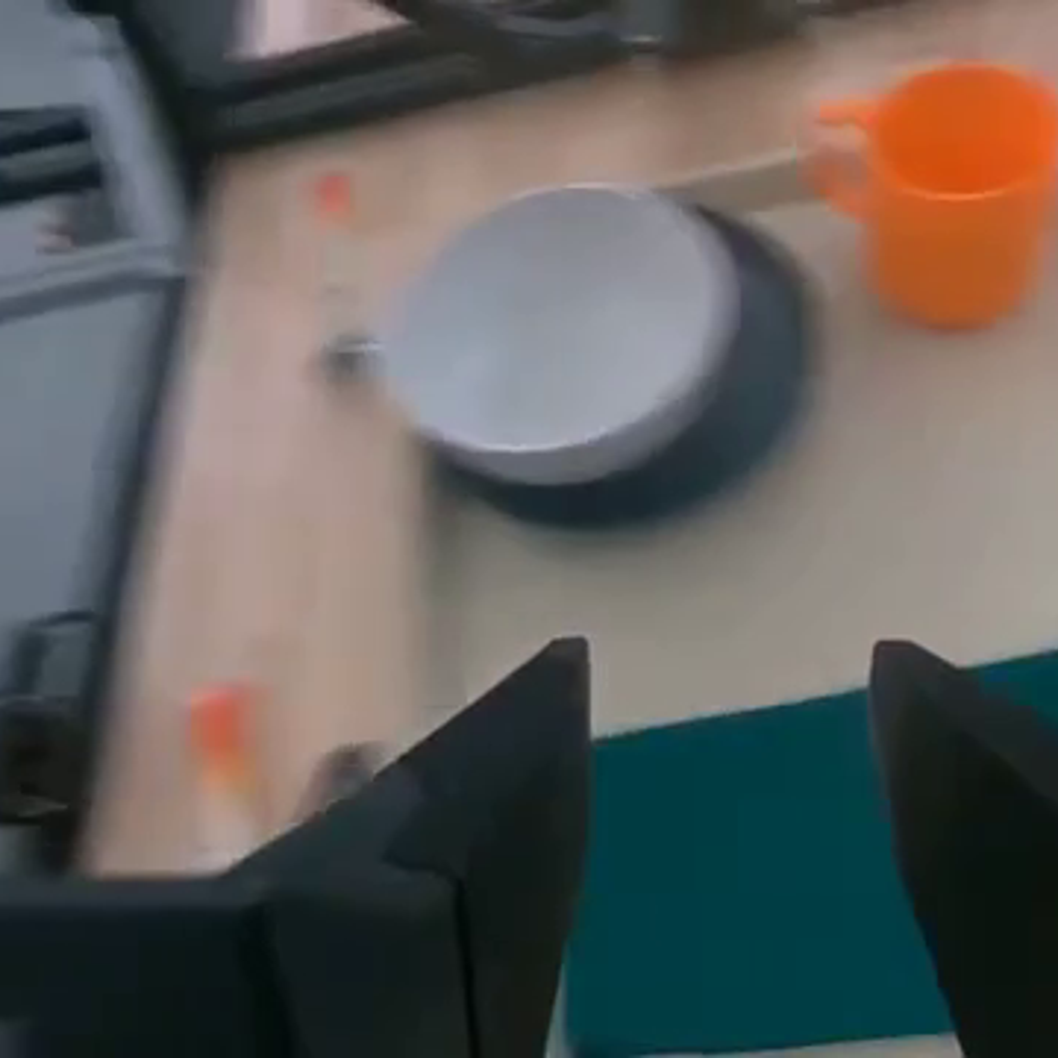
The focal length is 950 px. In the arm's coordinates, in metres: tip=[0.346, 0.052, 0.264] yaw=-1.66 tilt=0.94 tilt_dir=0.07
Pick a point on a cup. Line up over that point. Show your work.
Cup: at (959, 268)
Spot straight below the gripper: (839, 975)
Error right in the image ≈ 0.083 m
Error up in the image ≈ 0.283 m
Image right, in the arm's axes = (cos(yaw), sin(yaw)) = (cos(-1.66), sin(-1.66)) = (-0.089, -0.996)
Image up, in the arm's axes = (-sin(yaw), cos(yaw)) = (0.996, -0.089)
Move = error right * image right + error up * image up = 0.083 * (-0.089, -0.996) + 0.283 * (0.996, -0.089) = (0.274, -0.108) m
Target = tip + move = (0.346, 0.052) + (0.274, -0.108) = (0.620, -0.056) m
Distance to move = sqrt(0.274^2 + (-0.108)^2) = 0.295 m
Lined up to begin with (within 0.02 m)? 0.295 >= 0.02, so no
